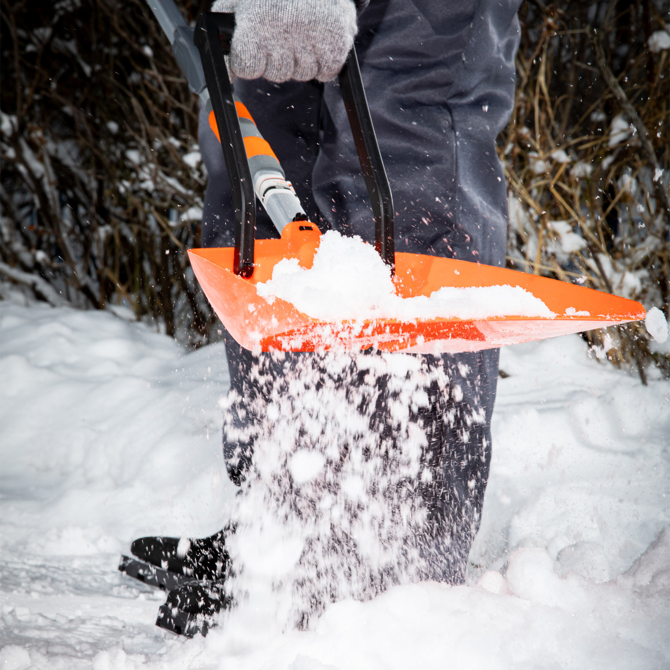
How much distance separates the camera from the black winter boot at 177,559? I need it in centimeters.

88.7 cm

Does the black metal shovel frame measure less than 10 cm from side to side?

no

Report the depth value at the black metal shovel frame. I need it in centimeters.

70.5 cm

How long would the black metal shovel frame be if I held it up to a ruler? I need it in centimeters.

27.0 cm

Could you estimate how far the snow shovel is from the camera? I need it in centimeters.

76.0 cm

